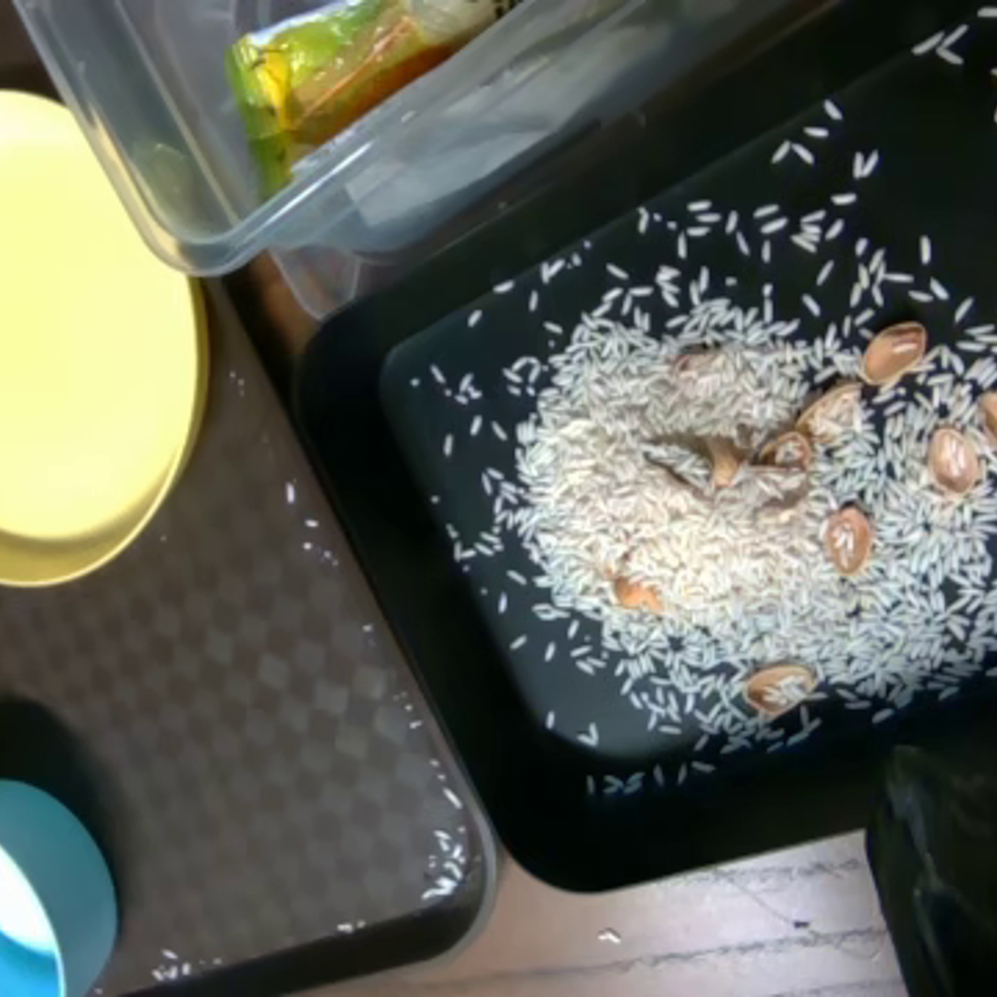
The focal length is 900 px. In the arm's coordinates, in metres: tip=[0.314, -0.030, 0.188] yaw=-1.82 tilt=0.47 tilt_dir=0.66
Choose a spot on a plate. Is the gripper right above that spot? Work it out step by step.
Plate: pixel (15, 322)
Spot straight below the gripper: (658, 528)
Offset right in the image ≈ -0.252 m
Offset up in the image ≈ 0.064 m
Image right, in the arm's axes = (cos(yaw), sin(yaw)) = (cos(-1.82), sin(-1.82)) = (-0.247, -0.969)
Image up, in the arm's axes = (-sin(yaw), cos(yaw)) = (0.969, -0.247)
Move = offset right × image right + offset up × image up = -0.252 × (-0.247, -0.969) + 0.064 × (0.969, -0.247) = (0.124, 0.228) m
Goal = tip + move = (0.314, -0.030) + (0.124, 0.228) = (0.438, 0.198) m
Distance to move = √(0.124² + 0.228²) = 0.260 m
Lined up (within 0.02 m)? 0.260 ≥ 0.02, so no
